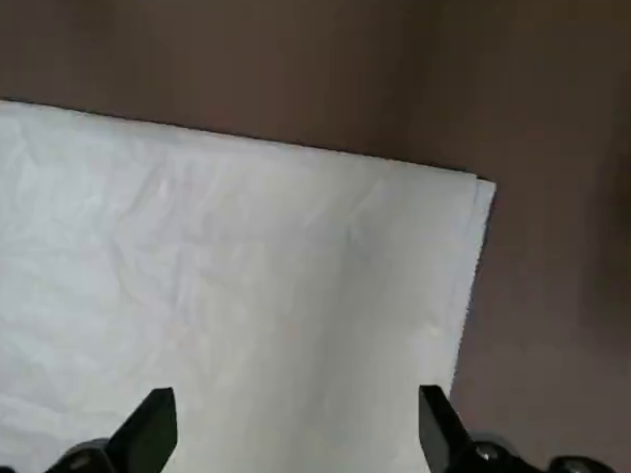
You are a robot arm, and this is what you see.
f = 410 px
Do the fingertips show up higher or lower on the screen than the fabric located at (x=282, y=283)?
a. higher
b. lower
b.
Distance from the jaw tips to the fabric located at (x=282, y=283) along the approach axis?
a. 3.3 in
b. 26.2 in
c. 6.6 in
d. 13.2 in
d.
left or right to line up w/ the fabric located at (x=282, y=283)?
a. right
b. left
b.
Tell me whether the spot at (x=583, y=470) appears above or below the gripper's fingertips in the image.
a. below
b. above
a.
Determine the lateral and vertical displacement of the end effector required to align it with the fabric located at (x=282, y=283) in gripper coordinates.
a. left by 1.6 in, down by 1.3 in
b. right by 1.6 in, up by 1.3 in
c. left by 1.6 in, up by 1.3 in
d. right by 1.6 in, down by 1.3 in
a.
